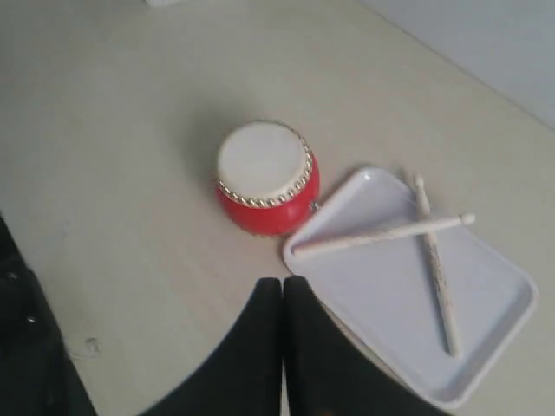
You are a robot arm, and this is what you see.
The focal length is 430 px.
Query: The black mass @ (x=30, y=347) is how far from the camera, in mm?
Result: That's 525 millimeters.
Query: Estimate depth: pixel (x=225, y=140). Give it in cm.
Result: Depth: 56.6 centimeters.
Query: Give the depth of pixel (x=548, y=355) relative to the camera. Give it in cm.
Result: 47.7 centimeters or so.
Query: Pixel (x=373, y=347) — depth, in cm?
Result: Estimated at 50.1 centimeters.
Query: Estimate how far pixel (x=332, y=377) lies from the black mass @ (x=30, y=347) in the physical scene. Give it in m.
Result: My estimate is 0.572 meters.
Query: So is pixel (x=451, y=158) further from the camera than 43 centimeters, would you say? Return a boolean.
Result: true
